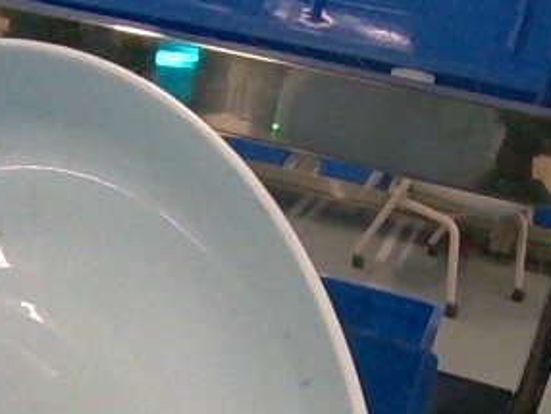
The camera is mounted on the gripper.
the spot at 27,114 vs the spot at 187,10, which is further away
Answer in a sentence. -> The farther one is the spot at 187,10.
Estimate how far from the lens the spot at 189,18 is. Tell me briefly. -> Maybe 41.1 centimetres.
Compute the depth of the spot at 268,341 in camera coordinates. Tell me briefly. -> Close to 10.5 centimetres.
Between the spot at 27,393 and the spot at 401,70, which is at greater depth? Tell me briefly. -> Looks like the spot at 401,70.
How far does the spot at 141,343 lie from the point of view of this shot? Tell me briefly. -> Somewhere near 12.2 centimetres.
